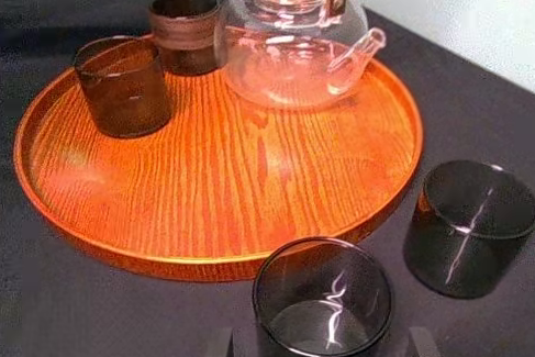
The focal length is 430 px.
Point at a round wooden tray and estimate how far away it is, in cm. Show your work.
Location: (191, 201)
Opposite edges: (19, 178), (416, 167)
Span in pixels = sqrt((416 - 19)^2 + (178 - 167)^2) = 397 px
Real span ≈ 28.5 cm
Depth = focal length * real span / span in pixels = 430 * 28.5 / 397 = 30.9 cm
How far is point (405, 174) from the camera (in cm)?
32.0
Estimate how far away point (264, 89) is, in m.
0.375
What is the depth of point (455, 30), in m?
0.491
